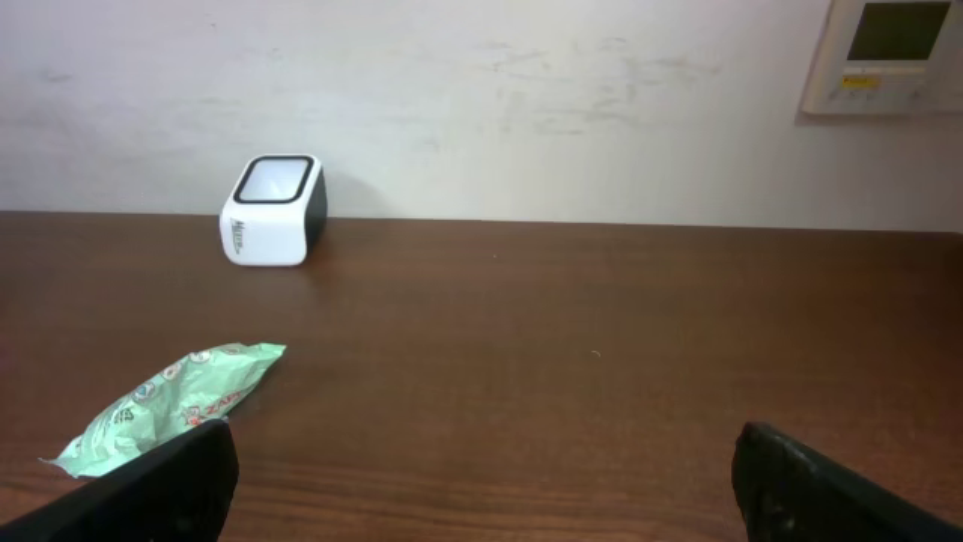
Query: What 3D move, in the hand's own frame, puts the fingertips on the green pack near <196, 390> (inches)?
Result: 7.4 to the left, 5.4 down, 7.4 forward
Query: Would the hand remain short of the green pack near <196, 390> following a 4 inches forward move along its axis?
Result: Yes.
